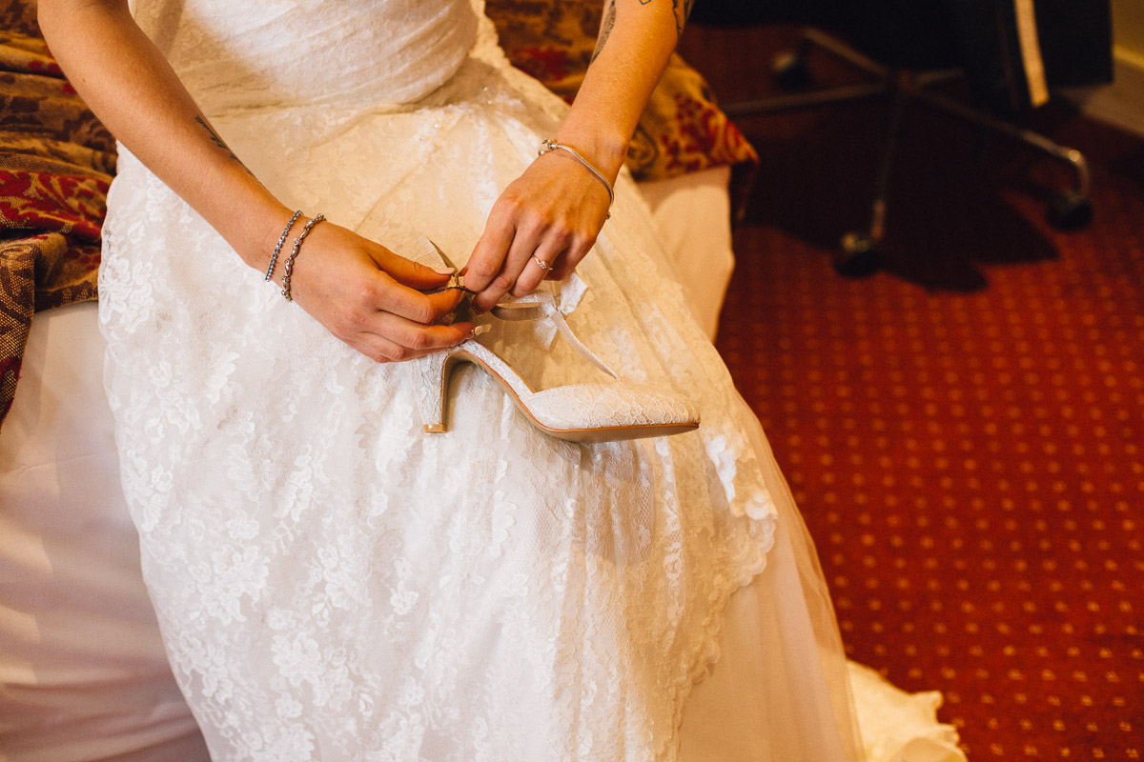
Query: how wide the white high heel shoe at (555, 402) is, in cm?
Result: The white high heel shoe at (555, 402): about 8.9 centimeters.
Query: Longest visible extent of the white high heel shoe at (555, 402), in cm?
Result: Best guess, 19.0 centimeters.
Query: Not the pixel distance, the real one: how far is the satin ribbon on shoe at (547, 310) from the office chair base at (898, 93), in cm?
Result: 120.9 centimeters or so.
